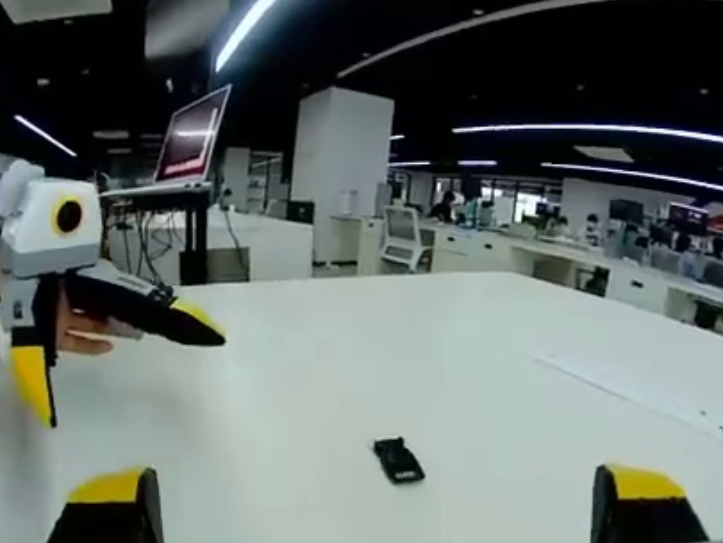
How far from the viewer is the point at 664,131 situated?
10.674 feet

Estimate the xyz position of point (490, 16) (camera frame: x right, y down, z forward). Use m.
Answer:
(1.051, -2.230, 2.564)

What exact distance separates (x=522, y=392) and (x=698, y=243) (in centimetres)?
496.8

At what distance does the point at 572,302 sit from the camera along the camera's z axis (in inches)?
27.98

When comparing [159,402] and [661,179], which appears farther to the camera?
[661,179]

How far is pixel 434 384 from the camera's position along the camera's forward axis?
318 mm

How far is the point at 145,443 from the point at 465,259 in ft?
9.735

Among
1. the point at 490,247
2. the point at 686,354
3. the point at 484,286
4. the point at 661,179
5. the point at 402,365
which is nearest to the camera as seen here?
the point at 402,365

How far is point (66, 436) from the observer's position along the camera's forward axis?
0.181 m

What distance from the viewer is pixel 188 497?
159 mm

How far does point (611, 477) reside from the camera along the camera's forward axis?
0.077 metres

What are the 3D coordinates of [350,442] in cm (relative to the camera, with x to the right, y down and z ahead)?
(-0.8, 11.1, 22.8)

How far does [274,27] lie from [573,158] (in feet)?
14.788

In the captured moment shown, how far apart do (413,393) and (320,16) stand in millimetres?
3828

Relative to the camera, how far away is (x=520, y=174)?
17.349ft

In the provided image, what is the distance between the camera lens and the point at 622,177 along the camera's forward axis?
14.971ft

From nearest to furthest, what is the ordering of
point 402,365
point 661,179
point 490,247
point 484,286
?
point 402,365 → point 484,286 → point 490,247 → point 661,179

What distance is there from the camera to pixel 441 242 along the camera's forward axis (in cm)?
323.9

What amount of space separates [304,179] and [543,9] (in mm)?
3953

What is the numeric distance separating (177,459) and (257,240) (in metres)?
2.034

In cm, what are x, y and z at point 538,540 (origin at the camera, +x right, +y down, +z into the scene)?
(8.9, 13.4, 13.8)

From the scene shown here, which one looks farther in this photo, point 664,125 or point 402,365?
point 664,125

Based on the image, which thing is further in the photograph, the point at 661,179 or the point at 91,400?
the point at 661,179
